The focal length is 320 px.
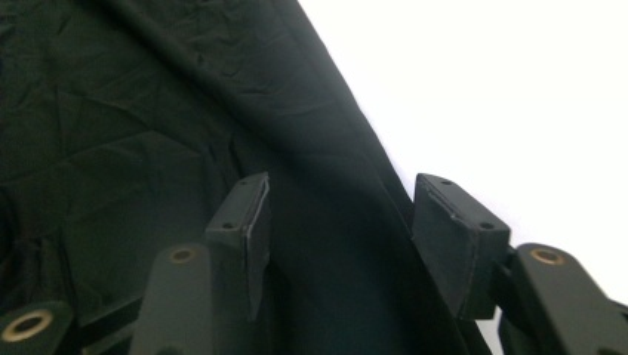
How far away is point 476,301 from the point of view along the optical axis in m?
0.07

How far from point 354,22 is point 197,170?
14.3 cm

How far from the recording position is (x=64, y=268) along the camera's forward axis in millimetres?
152

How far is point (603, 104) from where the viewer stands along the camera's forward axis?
0.551 feet

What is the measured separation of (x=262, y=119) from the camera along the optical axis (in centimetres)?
17.8

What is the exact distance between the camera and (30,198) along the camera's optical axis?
0.556 ft

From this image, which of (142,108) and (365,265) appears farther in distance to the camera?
(142,108)

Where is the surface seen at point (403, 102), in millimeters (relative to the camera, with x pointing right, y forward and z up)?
(51, 182, 42)

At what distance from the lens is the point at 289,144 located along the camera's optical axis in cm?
17.1

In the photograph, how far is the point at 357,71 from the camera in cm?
19.6

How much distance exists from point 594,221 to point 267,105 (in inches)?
6.52

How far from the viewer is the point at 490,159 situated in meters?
0.16

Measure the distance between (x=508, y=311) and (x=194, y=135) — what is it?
0.546 ft

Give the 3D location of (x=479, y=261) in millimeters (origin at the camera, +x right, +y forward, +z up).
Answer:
(37, 71, -19)

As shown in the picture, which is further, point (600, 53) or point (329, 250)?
point (600, 53)

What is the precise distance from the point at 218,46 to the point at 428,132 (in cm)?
13.8

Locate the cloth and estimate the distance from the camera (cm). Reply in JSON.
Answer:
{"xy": [134, 133], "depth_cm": 18.3}
